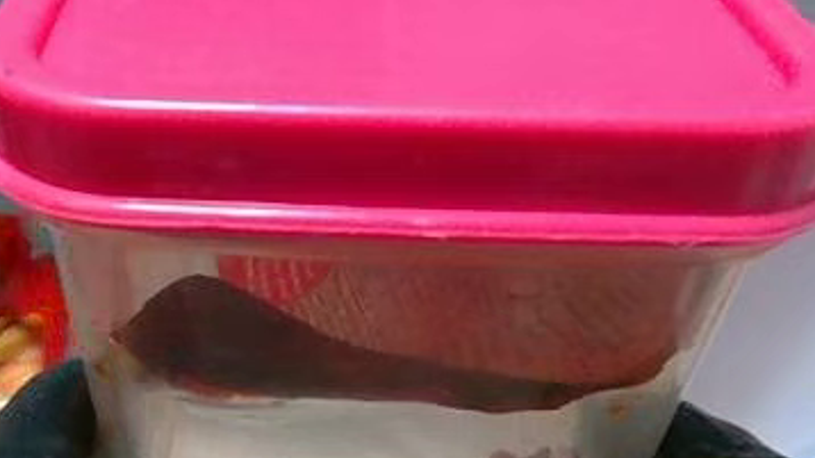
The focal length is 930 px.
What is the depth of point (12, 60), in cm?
6.3
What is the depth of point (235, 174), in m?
0.062
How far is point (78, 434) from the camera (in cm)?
8.2
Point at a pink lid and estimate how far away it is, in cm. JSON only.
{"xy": [324, 26], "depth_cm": 6.9}
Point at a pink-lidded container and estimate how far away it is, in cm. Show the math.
Position in the image: (410, 131)
Endpoints: (53, 224), (772, 245)
Size in pixels = sqrt((772 - 53)^2 + (245 - 224)^2) = 719 px
Physical size ≈ 5.0 cm
Distance from the camera = focal length * physical size / size in pixels = 930 * 5.0 / 719 = 6.5 cm
